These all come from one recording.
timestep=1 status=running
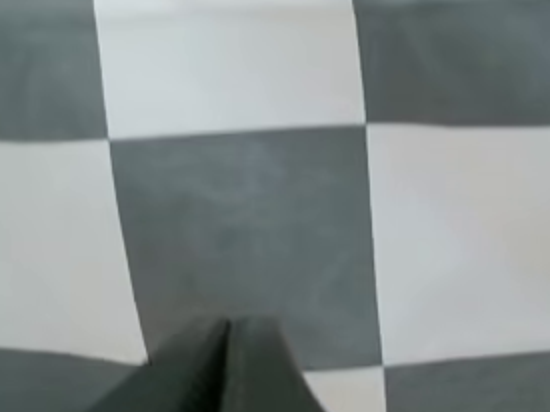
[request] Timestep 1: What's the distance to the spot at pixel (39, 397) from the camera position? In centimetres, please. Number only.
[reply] 53.7
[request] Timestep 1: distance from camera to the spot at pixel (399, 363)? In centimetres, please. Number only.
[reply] 49.8
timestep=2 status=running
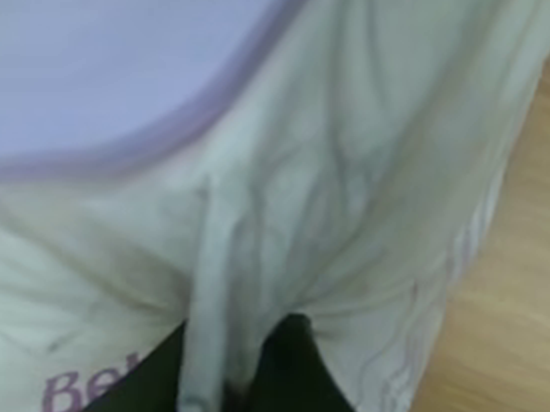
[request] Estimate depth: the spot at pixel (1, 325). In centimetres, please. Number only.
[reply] 13.3
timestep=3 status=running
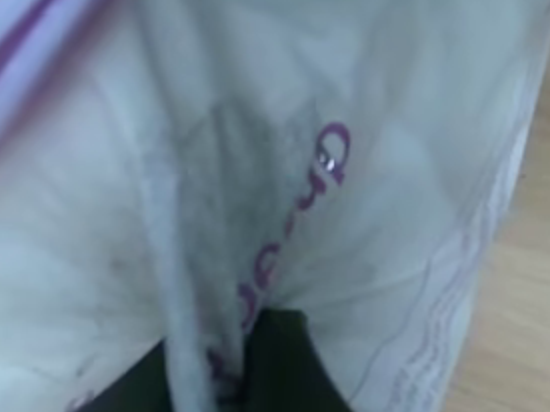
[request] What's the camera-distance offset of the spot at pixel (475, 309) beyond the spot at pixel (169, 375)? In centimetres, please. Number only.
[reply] 9.9
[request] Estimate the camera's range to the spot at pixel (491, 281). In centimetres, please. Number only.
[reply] 21.2
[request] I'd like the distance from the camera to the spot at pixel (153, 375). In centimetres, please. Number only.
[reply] 11.0
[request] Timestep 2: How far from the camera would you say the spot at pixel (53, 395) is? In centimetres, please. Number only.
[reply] 12.9
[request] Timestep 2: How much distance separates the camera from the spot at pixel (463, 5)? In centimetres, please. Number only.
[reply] 14.3
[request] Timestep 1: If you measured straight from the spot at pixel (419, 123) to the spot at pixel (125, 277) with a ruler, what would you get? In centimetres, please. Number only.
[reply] 20.8
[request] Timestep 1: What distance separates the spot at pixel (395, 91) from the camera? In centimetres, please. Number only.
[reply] 45.5
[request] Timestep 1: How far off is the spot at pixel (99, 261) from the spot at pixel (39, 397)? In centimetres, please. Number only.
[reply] 11.2
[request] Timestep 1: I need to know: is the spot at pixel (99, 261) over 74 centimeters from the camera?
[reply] nope
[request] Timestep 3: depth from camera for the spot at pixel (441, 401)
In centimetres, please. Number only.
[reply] 19.0
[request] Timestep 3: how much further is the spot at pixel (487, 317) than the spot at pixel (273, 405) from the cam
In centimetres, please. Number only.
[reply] 10.9
